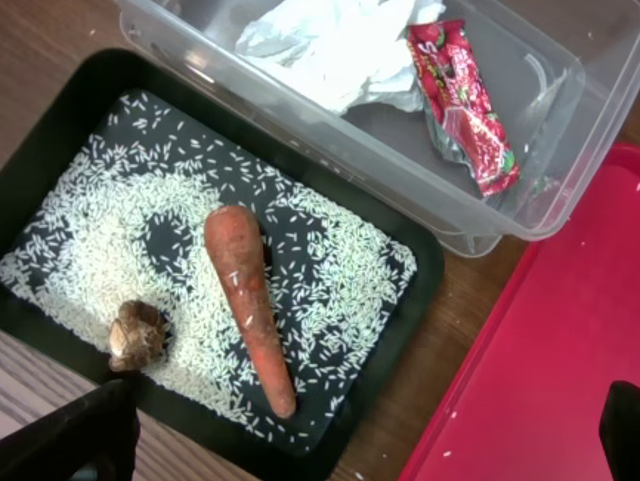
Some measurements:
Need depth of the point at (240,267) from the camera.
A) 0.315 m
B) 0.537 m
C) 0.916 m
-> A) 0.315 m
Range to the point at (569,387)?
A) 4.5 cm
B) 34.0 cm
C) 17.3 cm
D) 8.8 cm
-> B) 34.0 cm
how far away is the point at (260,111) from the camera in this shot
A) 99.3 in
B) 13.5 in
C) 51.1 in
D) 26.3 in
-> B) 13.5 in
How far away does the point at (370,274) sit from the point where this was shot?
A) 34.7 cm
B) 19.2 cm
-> A) 34.7 cm
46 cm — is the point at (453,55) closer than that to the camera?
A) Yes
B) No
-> A) Yes
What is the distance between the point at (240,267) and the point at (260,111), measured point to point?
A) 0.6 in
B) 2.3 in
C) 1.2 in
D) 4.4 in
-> D) 4.4 in
